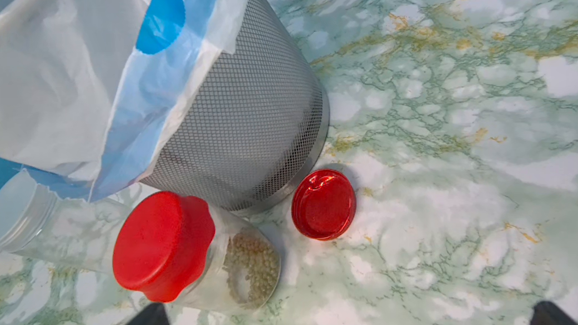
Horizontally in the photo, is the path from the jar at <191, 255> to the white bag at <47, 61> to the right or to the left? left
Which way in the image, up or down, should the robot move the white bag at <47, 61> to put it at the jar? down
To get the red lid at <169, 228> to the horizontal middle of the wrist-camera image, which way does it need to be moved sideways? right
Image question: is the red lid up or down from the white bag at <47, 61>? down
